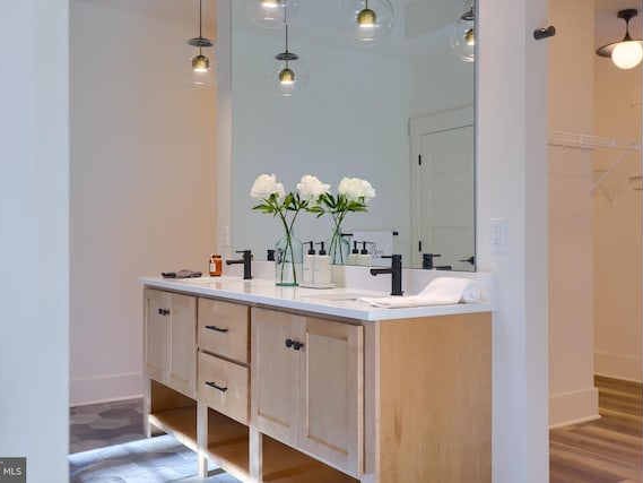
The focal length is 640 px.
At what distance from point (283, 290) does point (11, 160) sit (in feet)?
7.66

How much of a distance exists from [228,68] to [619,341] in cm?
350

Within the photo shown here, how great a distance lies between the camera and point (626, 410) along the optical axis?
395 cm

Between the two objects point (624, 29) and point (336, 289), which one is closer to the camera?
point (336, 289)

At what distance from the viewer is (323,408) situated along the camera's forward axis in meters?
2.10

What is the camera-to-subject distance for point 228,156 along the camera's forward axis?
374 centimetres

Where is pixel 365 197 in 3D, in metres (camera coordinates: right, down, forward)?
(0.19, -0.19, 2.77)

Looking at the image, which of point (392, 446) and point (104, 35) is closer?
point (392, 446)

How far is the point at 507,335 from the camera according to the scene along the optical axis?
87.7 inches

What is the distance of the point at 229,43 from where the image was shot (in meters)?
3.71

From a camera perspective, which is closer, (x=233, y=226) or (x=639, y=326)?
(x=233, y=226)

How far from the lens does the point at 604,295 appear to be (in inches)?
195

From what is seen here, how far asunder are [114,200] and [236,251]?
108cm

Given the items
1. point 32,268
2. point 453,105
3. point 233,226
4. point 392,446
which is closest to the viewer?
point 32,268

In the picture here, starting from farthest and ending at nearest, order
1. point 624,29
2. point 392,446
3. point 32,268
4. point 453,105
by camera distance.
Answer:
point 624,29, point 453,105, point 392,446, point 32,268

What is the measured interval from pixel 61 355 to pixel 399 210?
7.76 ft

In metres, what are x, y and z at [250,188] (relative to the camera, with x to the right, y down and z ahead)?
(-0.41, -0.30, 3.63)

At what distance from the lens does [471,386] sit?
7.19 feet

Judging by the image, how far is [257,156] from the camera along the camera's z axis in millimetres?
3574

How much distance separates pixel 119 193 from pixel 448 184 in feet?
8.20

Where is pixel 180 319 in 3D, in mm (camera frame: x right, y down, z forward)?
(-674, 372, 3025)

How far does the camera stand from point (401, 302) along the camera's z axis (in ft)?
6.72

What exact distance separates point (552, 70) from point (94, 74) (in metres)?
2.81
